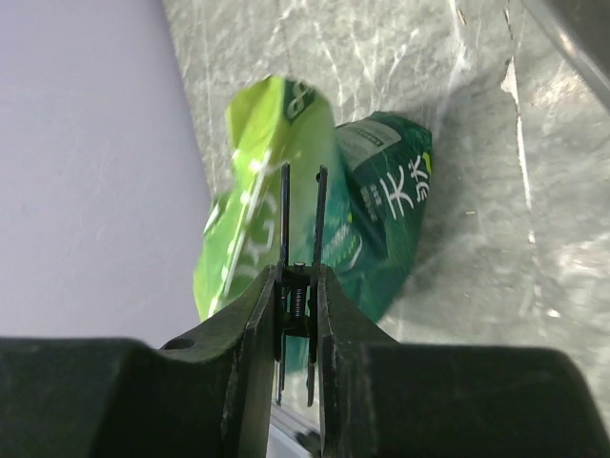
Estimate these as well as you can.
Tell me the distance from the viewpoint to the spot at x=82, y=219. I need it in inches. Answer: 22.2 inches.
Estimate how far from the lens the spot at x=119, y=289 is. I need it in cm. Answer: 59.5 centimetres.
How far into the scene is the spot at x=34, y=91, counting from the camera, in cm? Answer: 53.0 centimetres.
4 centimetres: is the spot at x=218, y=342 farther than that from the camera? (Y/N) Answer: Y.
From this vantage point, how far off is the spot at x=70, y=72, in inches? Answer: 21.9 inches.
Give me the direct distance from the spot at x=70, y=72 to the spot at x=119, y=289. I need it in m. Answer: 0.338 metres.
